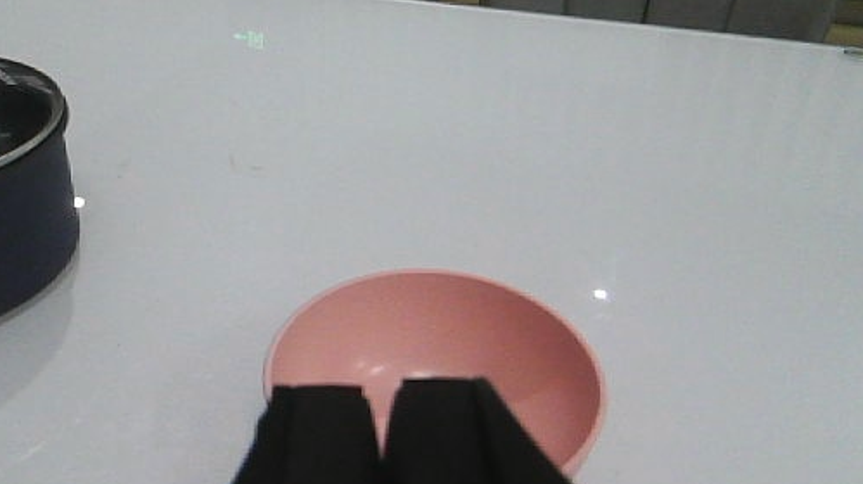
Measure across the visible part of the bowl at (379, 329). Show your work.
Physical size ≈ 13.3 cm
Edges: (277, 334), (604, 389)
Apparent size = √((604 − 277)² + (389 − 334)²) = 332 px
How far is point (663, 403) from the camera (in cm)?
40.7
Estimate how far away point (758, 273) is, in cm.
49.8
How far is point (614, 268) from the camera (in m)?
0.500
